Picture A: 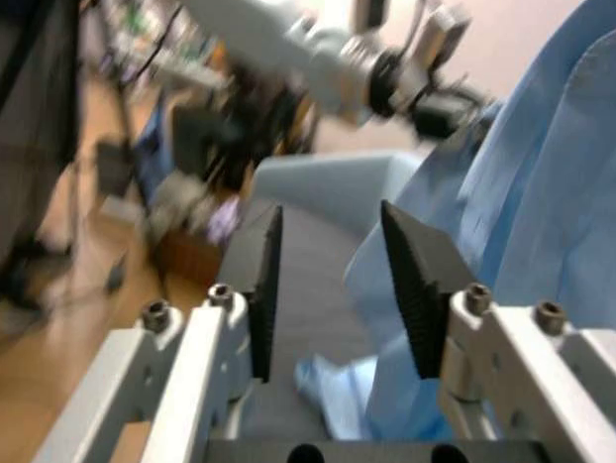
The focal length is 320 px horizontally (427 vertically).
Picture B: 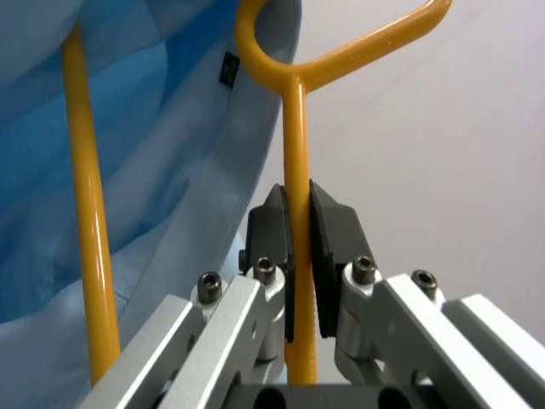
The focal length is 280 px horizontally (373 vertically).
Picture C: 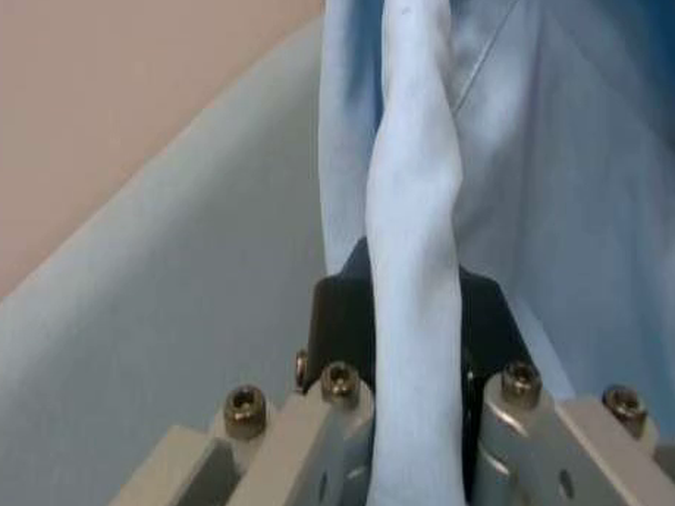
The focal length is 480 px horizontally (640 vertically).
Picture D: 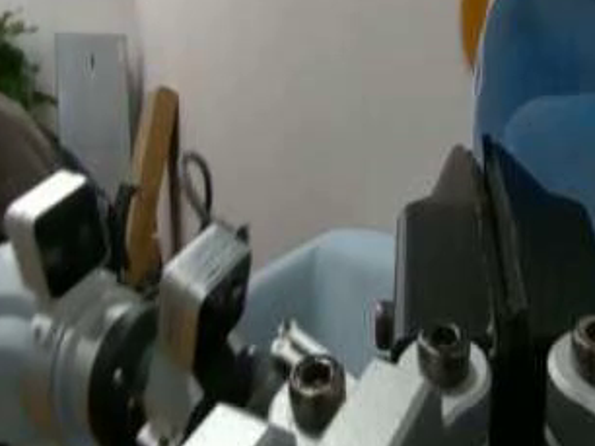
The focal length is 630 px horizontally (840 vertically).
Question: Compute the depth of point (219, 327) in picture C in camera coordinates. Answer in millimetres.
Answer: 551 mm

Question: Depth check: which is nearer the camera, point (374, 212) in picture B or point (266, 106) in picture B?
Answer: Point (266, 106) in picture B

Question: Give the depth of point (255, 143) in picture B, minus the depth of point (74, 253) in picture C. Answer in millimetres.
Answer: -298 mm

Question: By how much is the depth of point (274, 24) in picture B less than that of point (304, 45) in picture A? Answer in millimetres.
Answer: 298 mm

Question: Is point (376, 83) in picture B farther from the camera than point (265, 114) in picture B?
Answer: Yes

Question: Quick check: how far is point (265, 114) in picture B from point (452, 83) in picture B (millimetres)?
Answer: 645 mm

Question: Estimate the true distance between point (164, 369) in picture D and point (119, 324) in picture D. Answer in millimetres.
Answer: 39 mm

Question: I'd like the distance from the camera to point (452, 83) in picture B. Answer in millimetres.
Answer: 627 mm

